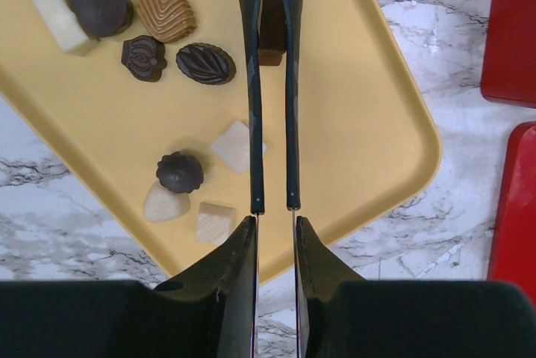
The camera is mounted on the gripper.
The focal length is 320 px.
[request] Which edge of the photo, right or left, is the yellow tray located at column 112, row 120 farther from?
[reply] right
[request] Would tapping the red box located at column 532, row 29 from the right move it closer to the middle of the image?
[reply] yes
[request] Which half, bottom or top, does the red box located at column 532, row 29 occupy after the frame is given a three-quarter turn clockwise?
[reply] top
